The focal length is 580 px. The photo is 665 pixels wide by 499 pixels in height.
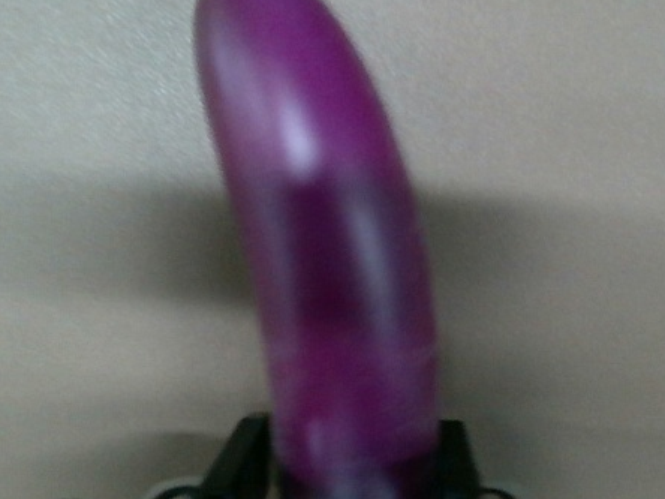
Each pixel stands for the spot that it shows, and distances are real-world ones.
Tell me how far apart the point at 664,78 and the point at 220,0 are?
0.122 metres

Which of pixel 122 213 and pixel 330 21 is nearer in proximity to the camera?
pixel 330 21

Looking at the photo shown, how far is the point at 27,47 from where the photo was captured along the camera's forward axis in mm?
142

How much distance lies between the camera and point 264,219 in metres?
0.115

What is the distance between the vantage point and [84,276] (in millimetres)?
152

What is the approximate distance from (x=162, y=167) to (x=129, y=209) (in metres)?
0.013

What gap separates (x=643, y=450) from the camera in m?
0.173

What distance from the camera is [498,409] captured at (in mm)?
167

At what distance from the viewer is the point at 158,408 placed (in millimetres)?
159

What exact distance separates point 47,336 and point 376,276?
0.090m

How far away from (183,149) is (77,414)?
0.074 m

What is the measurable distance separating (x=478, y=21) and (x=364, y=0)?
3.0 centimetres

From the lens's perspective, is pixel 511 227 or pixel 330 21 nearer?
pixel 330 21

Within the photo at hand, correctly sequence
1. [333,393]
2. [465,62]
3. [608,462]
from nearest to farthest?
[333,393] < [465,62] < [608,462]

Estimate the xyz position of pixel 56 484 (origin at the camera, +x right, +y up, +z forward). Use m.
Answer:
(-0.072, -0.061, 0.160)

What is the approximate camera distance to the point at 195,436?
16.1 cm

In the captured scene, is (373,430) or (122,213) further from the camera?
(122,213)

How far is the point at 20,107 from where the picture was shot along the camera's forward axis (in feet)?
0.472

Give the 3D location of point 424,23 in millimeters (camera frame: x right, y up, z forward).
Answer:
(24, 59, 147)

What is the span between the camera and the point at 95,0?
0.141 meters

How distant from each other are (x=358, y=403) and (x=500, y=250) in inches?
2.58

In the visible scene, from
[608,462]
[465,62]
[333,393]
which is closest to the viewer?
[333,393]

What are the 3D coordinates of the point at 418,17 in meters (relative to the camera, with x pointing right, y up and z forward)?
(0.022, 0.060, 0.146)
